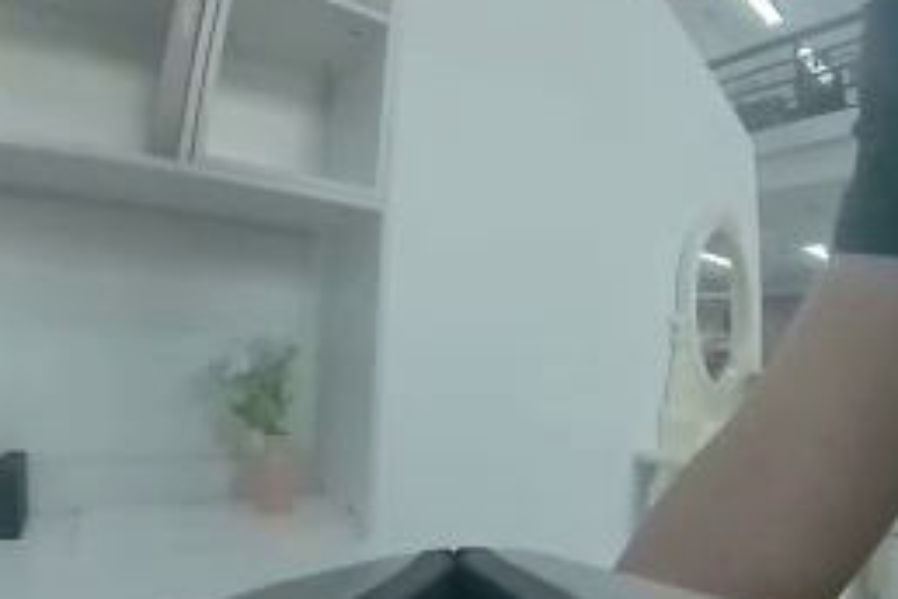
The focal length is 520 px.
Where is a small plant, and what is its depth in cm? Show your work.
Position in the image: (259, 367)
Endpoints: (253, 428), (261, 338)
Span in pixels = sqrt((261 - 253)**2 + (428 - 338)**2) = 90 px
Real span ~ 14.4 cm
Distance = focal length * real span / span in pixels = 520 * 14.4 / 90 = 83.2 cm
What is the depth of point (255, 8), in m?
0.76
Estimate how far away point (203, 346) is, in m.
0.85
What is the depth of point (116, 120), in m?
0.78
